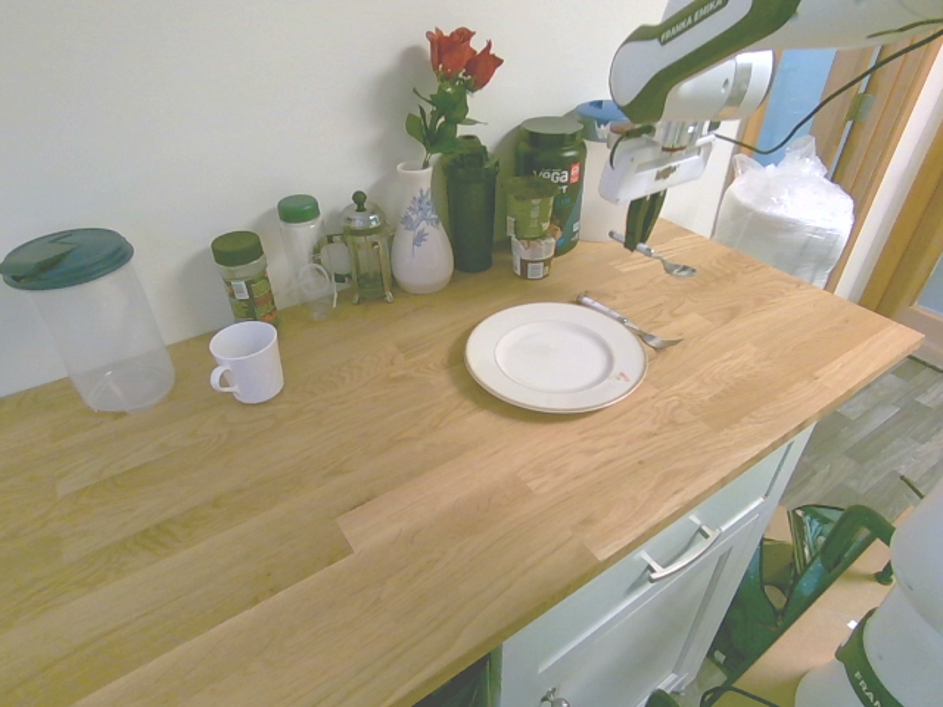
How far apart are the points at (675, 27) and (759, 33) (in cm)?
10.1
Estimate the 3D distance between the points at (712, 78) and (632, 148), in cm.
14.4
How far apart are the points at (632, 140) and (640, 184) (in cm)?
6.4
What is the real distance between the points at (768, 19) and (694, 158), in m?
0.376
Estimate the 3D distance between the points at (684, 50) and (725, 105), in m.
0.118
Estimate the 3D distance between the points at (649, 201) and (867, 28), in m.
0.403
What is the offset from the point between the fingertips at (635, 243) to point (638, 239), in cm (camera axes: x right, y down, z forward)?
-0.2, -0.3, -2.2
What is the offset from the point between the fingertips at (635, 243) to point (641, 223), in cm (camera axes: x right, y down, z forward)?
-0.3, -2.3, -4.2
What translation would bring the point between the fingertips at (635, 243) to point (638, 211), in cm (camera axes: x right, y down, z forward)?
-1.1, -3.7, -5.5
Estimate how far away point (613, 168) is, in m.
0.765
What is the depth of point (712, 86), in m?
0.621
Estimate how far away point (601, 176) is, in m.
0.784
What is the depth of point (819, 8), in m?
0.449
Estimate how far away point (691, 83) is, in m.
0.614
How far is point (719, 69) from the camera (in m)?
0.615
